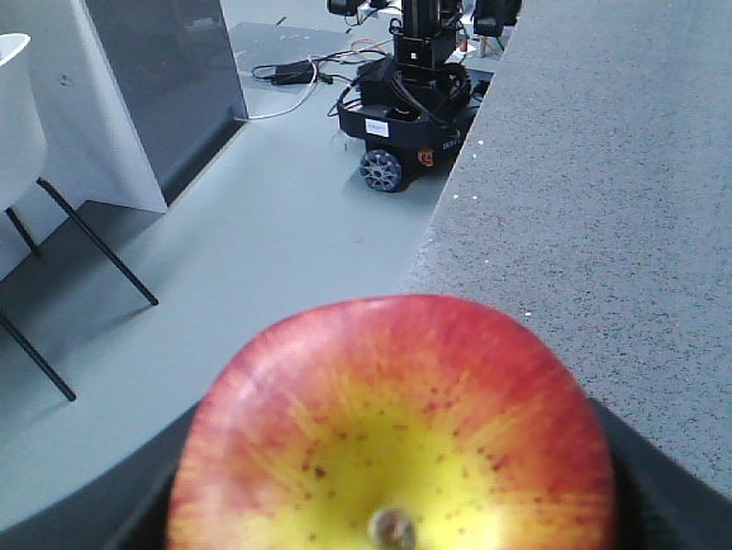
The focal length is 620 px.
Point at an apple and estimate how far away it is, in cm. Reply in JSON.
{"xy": [391, 444], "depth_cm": 8.5}
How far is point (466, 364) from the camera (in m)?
0.090
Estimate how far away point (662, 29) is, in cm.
102.6
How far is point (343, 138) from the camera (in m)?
2.437
